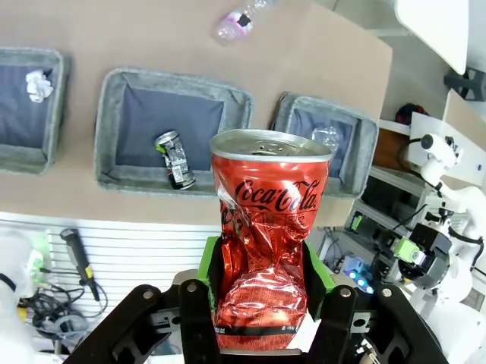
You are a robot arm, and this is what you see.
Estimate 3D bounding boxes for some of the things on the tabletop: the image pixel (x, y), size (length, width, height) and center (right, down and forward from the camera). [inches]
gray fabric bin: [304, 116], [11.9, 9.2, 2.9], [7.9, -3.3, 26.4] in

